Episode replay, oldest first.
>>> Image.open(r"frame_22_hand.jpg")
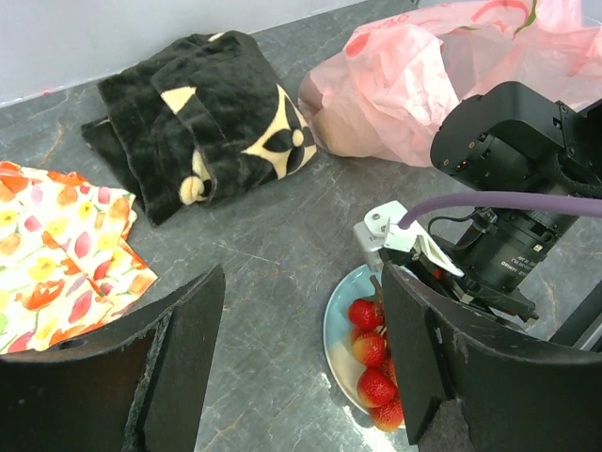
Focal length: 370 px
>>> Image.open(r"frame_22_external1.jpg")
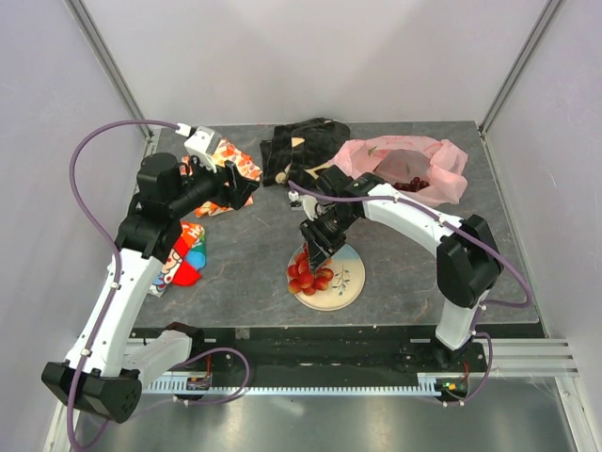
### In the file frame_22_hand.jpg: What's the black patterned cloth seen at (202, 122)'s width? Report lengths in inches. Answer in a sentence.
The black patterned cloth seen at (202, 122) measures 10.3 in across.

